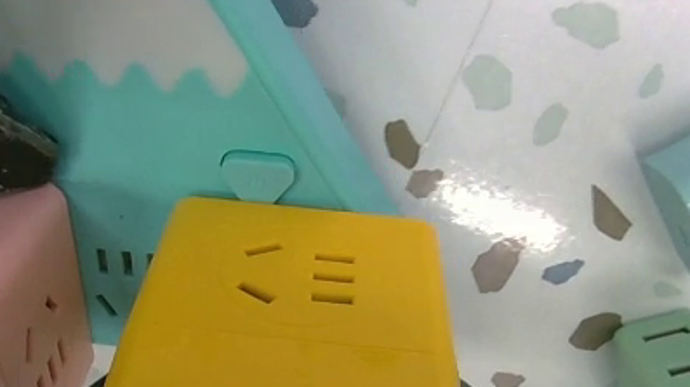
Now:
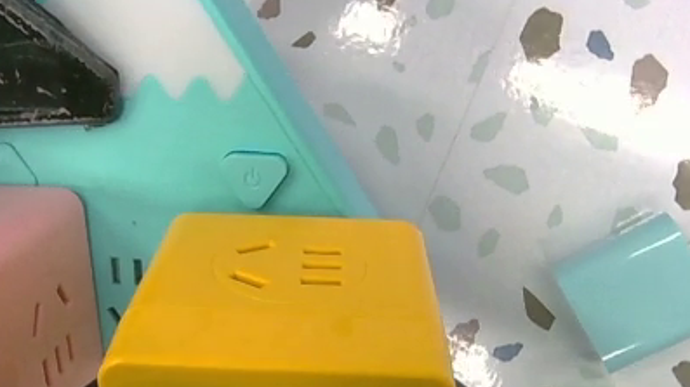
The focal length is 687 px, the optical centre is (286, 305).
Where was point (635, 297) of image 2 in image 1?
out of view
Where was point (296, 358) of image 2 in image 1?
moved
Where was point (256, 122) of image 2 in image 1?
moved
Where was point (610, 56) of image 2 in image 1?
out of view
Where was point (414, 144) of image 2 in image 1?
out of view
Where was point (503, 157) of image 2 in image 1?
out of view
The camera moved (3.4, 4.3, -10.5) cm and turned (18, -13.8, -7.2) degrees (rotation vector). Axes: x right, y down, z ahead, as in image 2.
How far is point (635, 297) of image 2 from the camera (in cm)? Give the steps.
In image 1: out of view, so can't triangulate
Depth: about 22.8 cm
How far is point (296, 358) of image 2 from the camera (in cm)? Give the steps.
In image 1: it moved, so can't triangulate
Depth: about 11.0 cm
